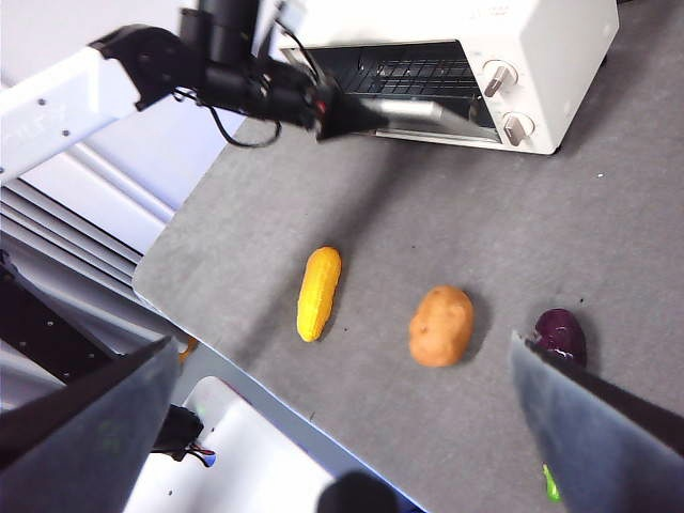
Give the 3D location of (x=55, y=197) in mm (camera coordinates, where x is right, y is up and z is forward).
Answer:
(-847, 166, 1388)

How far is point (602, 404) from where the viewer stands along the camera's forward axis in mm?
93

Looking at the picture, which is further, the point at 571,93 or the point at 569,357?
the point at 571,93

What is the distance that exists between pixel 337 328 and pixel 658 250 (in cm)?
36.9

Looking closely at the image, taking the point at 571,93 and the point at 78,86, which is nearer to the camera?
the point at 78,86

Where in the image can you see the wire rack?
[412,73]

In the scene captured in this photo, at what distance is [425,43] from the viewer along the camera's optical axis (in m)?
0.514

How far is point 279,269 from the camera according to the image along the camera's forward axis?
2.422 ft

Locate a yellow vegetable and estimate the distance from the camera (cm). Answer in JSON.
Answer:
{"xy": [319, 292], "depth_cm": 63.2}

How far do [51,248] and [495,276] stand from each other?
1369 millimetres

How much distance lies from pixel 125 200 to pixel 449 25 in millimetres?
1318

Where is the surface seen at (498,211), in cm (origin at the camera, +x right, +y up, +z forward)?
(18.2, 5.4, 59.3)

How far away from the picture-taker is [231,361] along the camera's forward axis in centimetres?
69.3

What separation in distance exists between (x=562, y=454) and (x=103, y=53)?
42.9 centimetres

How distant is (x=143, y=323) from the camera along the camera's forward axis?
173.4 centimetres

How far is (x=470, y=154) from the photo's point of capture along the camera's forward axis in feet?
2.161

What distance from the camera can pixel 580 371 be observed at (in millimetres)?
109

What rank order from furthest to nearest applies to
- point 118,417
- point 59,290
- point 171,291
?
1. point 59,290
2. point 171,291
3. point 118,417

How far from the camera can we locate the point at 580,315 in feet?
1.591
